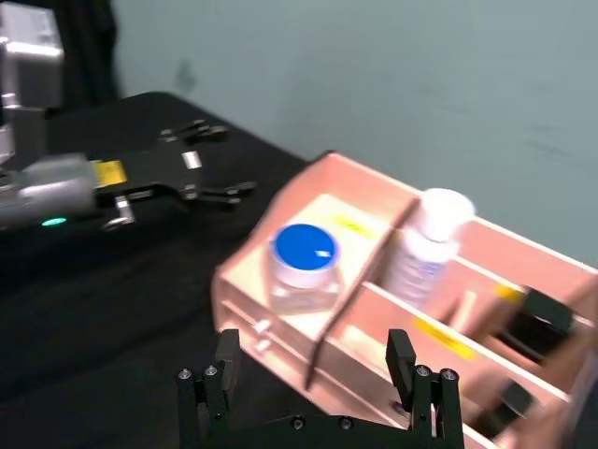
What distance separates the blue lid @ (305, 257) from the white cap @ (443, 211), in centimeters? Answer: 10.5
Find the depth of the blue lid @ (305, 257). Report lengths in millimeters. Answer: 280
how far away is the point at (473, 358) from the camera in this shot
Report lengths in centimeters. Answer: 28.1
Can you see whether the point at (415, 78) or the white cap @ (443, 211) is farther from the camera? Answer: point at (415, 78)
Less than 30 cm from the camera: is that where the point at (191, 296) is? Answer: nope
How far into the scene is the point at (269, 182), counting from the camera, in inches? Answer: 23.3
